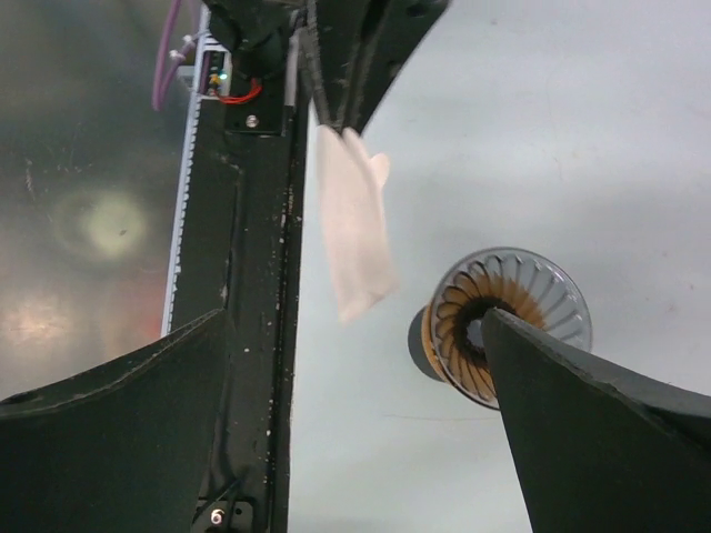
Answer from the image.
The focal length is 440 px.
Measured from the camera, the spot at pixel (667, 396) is 7 centimeters away.
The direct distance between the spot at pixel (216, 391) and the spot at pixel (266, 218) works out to 39 centimeters.
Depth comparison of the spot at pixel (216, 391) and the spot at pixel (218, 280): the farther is the spot at pixel (218, 280).
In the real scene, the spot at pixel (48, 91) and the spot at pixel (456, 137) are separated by 52 centimeters, point to point.
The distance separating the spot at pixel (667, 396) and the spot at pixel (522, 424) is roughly 5 centimeters.
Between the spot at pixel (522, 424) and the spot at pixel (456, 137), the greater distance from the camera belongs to the spot at pixel (456, 137).
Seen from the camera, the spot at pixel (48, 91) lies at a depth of 54 centimeters.
